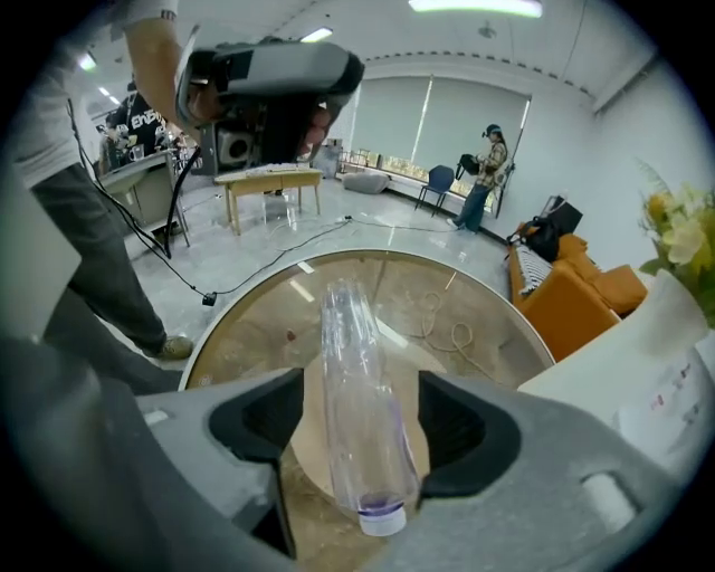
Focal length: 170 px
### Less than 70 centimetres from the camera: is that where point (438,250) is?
No.

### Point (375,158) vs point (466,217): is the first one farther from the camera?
Yes.

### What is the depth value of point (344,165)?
372 centimetres.

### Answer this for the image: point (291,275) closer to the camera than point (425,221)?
Yes.

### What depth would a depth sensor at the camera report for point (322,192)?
258 centimetres.

